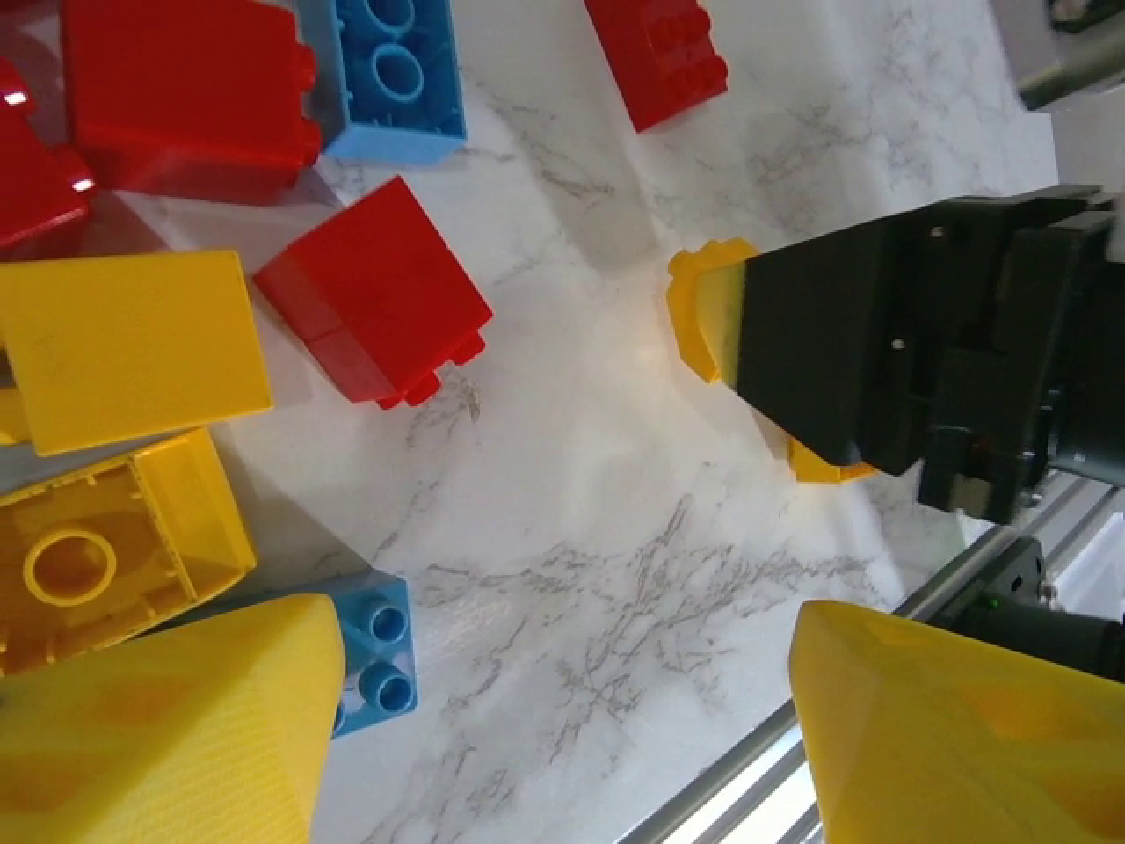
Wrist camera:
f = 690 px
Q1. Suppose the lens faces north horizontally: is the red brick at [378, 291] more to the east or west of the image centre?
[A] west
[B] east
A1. A

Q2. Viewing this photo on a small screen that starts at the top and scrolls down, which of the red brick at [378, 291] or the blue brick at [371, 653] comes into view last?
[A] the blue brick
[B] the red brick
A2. A

